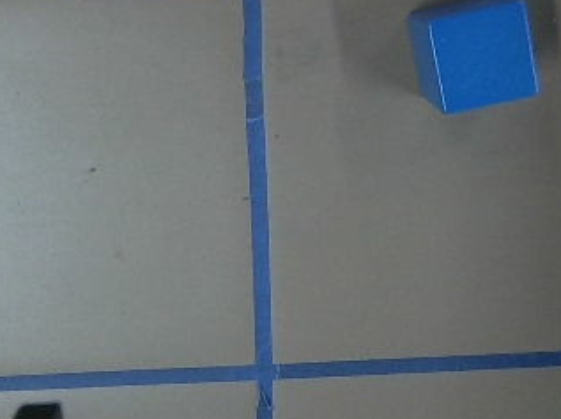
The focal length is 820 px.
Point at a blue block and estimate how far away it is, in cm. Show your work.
Location: (475, 57)
Edges: (464, 1), (485, 105)
Apparent size = sqrt((485 - 464)**2 + (105 - 1)**2) = 106 px
True size ~ 5.4 cm
Distance from the camera = focal length * true size / apparent size = 820 * 5.4 / 106 = 41.8 cm
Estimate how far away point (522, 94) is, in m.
0.412
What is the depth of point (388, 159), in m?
0.470
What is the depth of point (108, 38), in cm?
45.4
